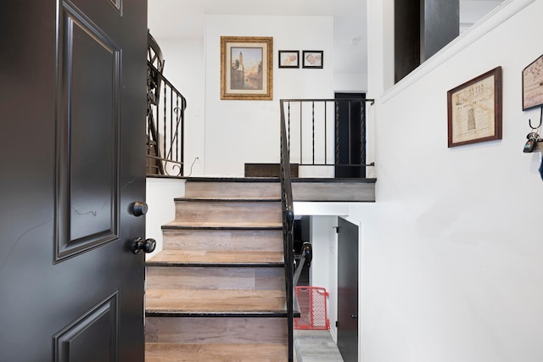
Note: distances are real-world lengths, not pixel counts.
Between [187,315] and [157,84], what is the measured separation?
1915 mm

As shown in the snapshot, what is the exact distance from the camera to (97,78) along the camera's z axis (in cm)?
75

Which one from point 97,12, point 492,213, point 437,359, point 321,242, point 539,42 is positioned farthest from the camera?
point 321,242

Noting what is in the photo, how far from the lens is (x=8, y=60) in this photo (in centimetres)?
47

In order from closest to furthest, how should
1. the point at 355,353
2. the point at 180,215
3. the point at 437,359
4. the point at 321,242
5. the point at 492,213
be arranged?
the point at 492,213 → the point at 437,359 → the point at 180,215 → the point at 355,353 → the point at 321,242

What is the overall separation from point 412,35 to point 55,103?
273 centimetres

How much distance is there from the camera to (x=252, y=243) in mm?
2213

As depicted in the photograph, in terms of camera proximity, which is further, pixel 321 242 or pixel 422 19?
pixel 321 242

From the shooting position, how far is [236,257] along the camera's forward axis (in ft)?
6.64

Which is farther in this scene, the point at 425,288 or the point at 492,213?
the point at 425,288

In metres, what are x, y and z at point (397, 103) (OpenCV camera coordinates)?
(1.00, -0.62, 2.22)

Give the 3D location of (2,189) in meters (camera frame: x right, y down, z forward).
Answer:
(-0.46, 0.01, 0.47)

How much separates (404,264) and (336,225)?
2316 mm

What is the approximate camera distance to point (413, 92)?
195 cm

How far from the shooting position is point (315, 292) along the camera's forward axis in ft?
15.9

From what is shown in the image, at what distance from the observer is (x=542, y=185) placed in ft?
3.28

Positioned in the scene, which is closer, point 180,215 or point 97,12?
point 97,12

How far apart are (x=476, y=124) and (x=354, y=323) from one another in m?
2.88

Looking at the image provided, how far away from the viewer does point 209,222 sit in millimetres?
2463

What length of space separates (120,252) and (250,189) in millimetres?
1989

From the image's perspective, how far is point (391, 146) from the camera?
2.34 meters

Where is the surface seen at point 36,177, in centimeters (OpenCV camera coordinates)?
(-45, -1, 54)

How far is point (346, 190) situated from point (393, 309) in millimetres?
1092
